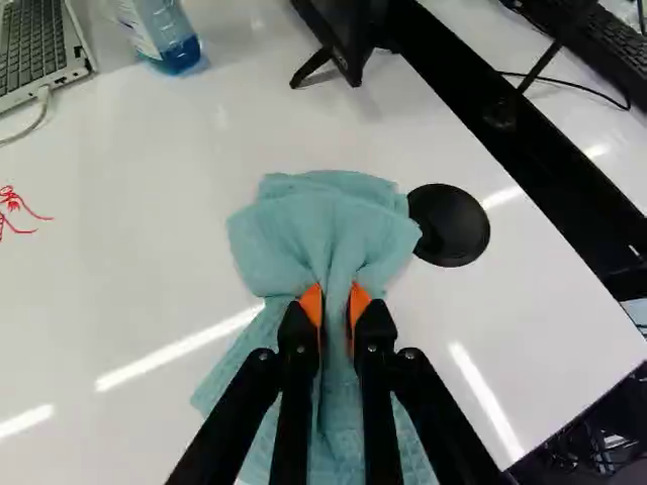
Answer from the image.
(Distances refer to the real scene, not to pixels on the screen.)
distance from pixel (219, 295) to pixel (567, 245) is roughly 33.3 cm
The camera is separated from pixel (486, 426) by 18.3 cm.
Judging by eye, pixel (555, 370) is 19.5 cm from the camera.
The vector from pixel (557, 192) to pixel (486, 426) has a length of 25.3 cm.
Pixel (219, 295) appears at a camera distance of 21.7 cm.
